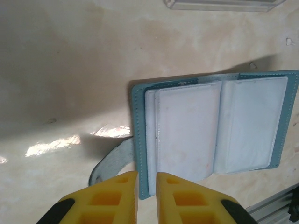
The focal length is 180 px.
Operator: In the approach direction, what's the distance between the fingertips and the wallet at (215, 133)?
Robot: 2.9 inches
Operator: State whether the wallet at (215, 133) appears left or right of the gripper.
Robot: right
